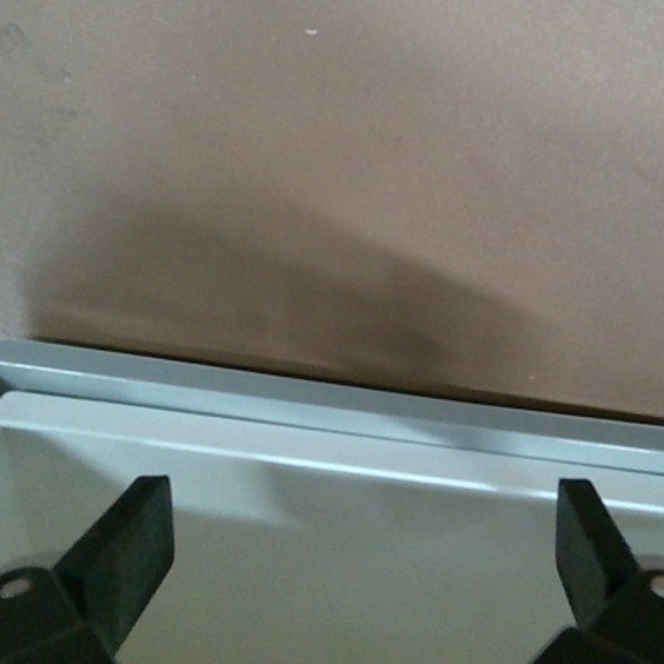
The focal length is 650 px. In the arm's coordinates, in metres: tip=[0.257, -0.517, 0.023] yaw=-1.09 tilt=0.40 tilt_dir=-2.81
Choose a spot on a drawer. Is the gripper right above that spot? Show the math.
Drawer: at (454, 422)
Where the gripper would land: (368, 501)
Offset right in the picture ≈ 0.023 m
Offset up in the picture ≈ 0.015 m
Picture right, in the arm's axes = (cos(yaw), sin(yaw)) = (cos(-1.09), sin(-1.09)) = (0.462, -0.887)
Picture up, in the arm's axes = (-sin(yaw), cos(yaw)) = (0.887, 0.462)
Move = offset right · picture right + offset up · picture up = 0.023 · (0.462, -0.887) + 0.015 · (0.887, 0.462) = (0.024, -0.013) m
Goal = tip + move = (0.257, -0.517) + (0.024, -0.013) = (0.281, -0.530) m
Distance to move = √(0.024² + (-0.013)²) = 0.027 m
Lined up (within 0.02 m)? 0.027 ≥ 0.02, so no
